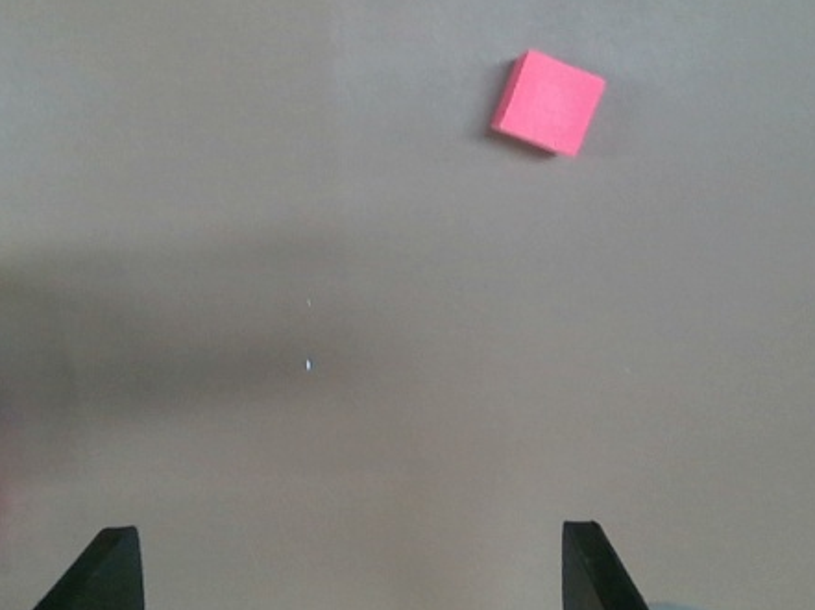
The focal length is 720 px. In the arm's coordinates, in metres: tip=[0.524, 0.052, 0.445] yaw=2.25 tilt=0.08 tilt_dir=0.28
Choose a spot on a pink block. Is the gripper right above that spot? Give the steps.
Pink block: pixel (549, 102)
Spot straight below the gripper: (397, 248)
Gap right in the image: about 0.113 m
Gap up in the image: about 0.116 m
Image right, in the arm's axes = (cos(yaw), sin(yaw)) = (cos(2.25), sin(2.25)) = (-0.628, 0.778)
Image up, in the arm's axes = (-sin(yaw), cos(yaw)) = (-0.778, -0.628)
Move = gap right * image right + gap up * image up = 0.113 * (-0.628, 0.778) + 0.116 * (-0.778, -0.628) = (-0.161, 0.015) m
Target = tip + move = (0.524, 0.052) + (-0.161, 0.015) = (0.363, 0.067) m
Length of the move = sqrt((-0.161)^2 + 0.015^2) = 0.162 m
Lined up (within 0.02 m)? 0.162 >= 0.02, so no
